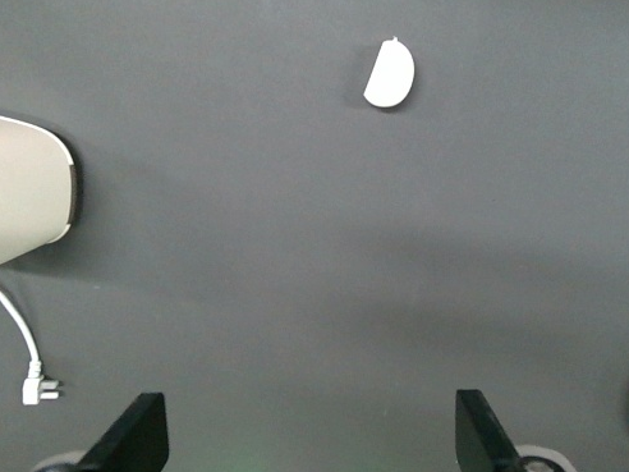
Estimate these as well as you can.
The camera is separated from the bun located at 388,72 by 19.0 inches.
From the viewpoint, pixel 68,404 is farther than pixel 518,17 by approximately 7.6 inches.
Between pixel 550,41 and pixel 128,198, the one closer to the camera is pixel 550,41.
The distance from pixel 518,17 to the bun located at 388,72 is 5.7 inches.
